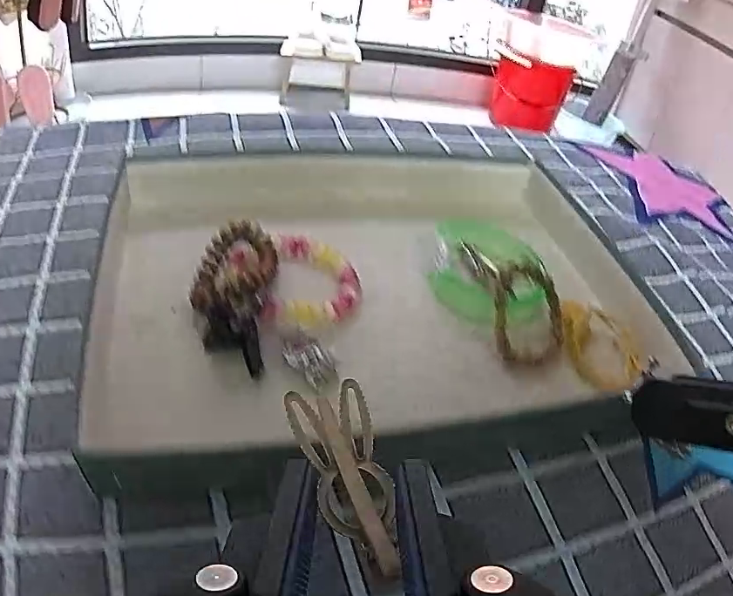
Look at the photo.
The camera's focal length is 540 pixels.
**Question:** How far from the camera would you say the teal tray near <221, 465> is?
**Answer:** Around 178 mm.

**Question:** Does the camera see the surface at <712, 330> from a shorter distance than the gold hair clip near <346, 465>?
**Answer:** No.

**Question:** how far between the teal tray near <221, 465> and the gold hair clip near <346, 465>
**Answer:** Around 69 mm.

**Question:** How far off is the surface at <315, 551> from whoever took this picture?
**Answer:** Around 182 mm.

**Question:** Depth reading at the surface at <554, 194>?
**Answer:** Around 365 mm.

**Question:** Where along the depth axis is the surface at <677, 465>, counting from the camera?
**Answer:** Around 235 mm.

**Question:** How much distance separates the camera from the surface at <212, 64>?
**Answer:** Around 1824 mm.

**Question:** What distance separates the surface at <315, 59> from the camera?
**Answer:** Around 1738 mm.

